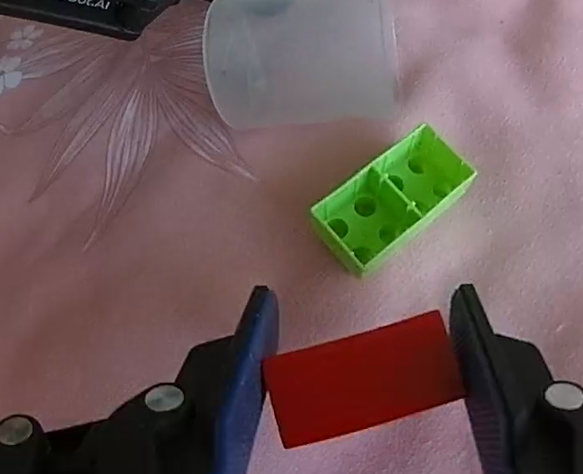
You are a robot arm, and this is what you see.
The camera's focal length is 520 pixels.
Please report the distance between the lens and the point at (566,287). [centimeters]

about 13.1 cm

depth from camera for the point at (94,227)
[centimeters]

about 17.1 cm

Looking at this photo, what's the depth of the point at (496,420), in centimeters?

about 7.7 cm

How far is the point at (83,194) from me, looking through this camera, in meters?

about 0.179 m

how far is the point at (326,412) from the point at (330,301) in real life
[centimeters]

about 4.8 cm

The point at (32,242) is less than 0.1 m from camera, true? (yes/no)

no

